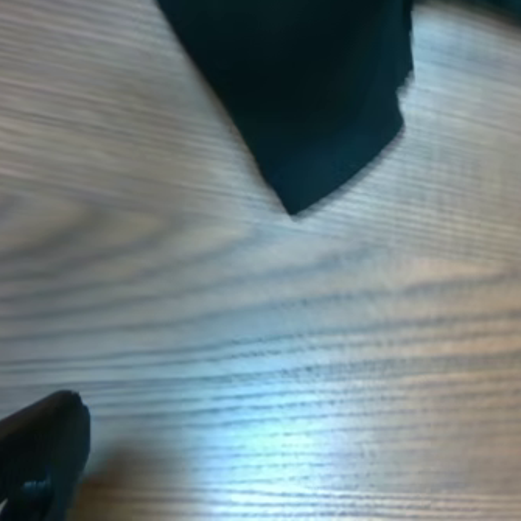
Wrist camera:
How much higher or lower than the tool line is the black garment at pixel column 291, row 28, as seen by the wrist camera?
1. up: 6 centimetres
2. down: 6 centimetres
1. up: 6 centimetres

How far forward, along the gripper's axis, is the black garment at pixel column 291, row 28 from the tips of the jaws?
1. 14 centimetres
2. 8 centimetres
1. 14 centimetres

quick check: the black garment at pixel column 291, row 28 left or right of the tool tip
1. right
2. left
2. left

